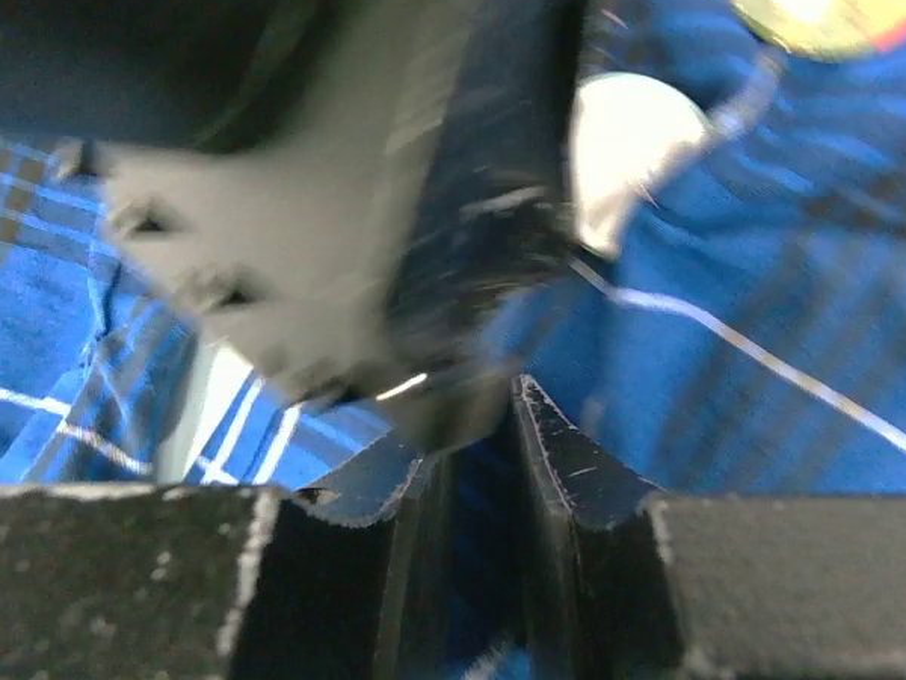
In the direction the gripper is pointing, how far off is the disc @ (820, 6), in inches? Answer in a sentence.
Along the tool axis, the disc @ (820, 6) sits beyond the tool tip by 2.6in.
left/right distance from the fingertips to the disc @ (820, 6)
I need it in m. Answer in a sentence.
The side offset from the fingertips to the disc @ (820, 6) works out to 0.081m right.
